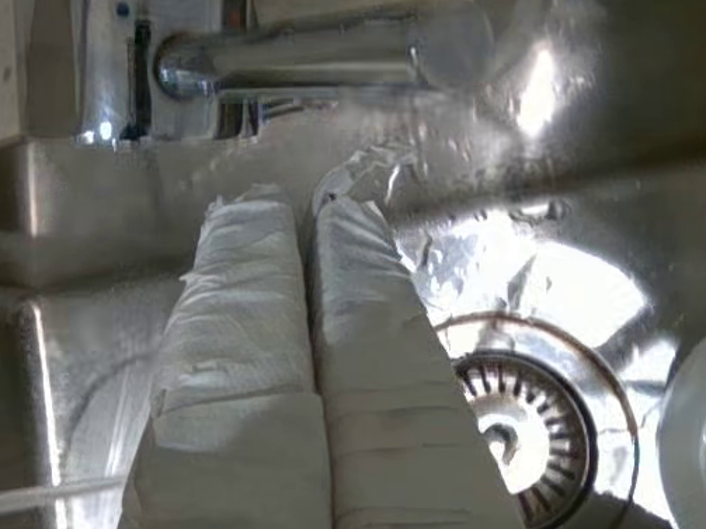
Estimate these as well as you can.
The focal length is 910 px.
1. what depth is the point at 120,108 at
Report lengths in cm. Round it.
roughly 15 centimetres
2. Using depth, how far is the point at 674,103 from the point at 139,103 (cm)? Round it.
roughly 22 centimetres
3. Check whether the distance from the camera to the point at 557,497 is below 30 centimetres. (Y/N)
N
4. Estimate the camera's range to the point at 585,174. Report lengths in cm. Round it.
roughly 39 centimetres
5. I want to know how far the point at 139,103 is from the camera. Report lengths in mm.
roughly 149 millimetres
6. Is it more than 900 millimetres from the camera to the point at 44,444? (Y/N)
N
